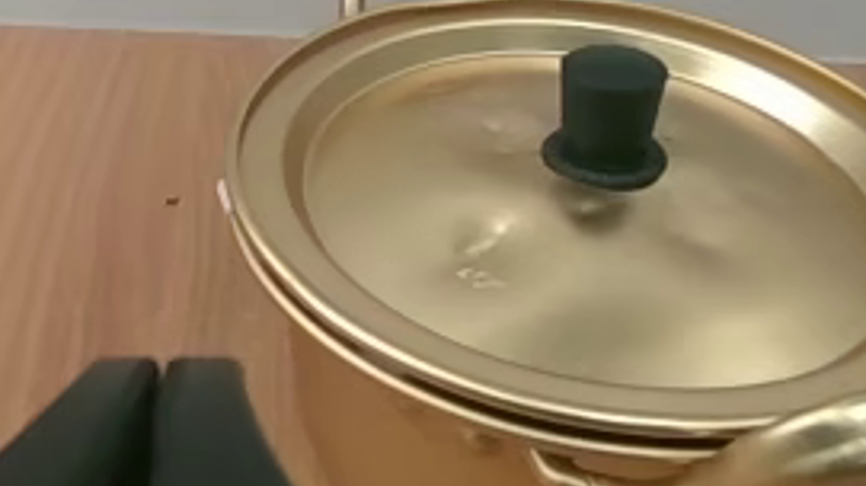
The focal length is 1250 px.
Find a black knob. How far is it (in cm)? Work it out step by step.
Pixel: (611, 116)
Opposite edges: (603, 43), (603, 187)
Apparent span = 187 − 43 = 144 px
True span ≈ 3.2 cm
Depth = focal length × true span / apparent span = 1250 × 3.2 / 144 = 27.8 cm
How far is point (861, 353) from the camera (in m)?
0.236
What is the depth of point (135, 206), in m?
0.397
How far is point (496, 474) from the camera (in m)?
0.241
